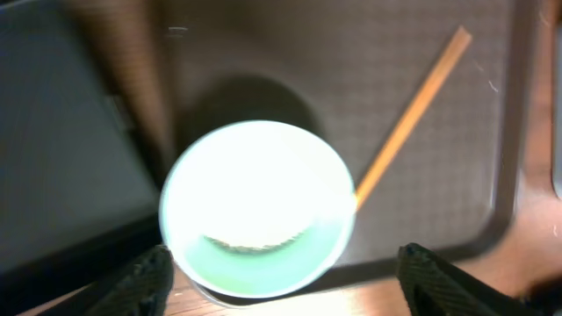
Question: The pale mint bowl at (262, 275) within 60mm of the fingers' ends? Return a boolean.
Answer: False

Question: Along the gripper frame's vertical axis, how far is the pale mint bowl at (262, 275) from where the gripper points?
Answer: Down 96mm

